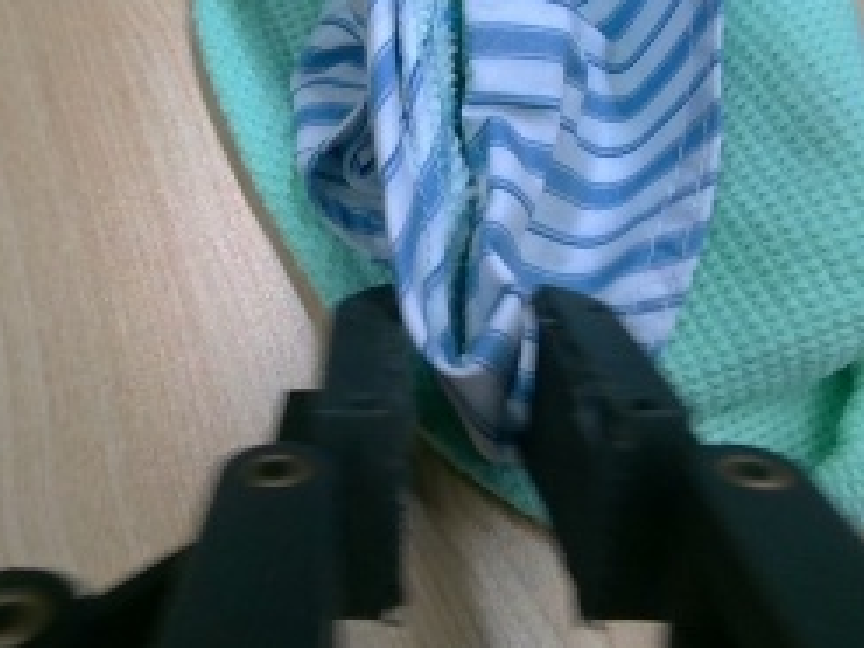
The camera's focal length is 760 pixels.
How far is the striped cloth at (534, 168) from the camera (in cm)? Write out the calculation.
True span ≈ 5.7 cm
Edge pixels: (302, 168), (715, 168)
Apparent span = 715 - 302 = 413 px
Depth = focal length * true span / apparent span = 760 * 5.7 / 413 = 10.5 cm
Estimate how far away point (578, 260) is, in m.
0.107
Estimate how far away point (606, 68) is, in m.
0.120
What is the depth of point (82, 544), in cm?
10.3
